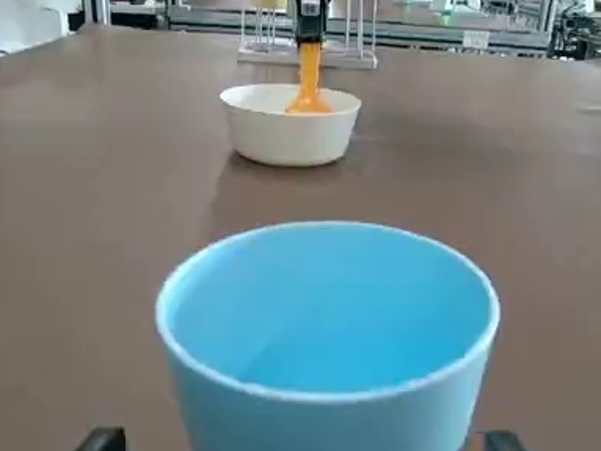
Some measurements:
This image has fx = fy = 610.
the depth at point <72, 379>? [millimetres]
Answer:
241 mm
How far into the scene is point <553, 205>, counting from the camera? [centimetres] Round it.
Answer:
45 cm
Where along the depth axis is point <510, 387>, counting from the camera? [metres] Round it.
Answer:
0.24 m
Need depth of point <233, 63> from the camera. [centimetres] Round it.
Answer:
97 cm
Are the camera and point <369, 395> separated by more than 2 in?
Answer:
yep
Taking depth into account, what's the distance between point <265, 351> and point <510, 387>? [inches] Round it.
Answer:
5 in
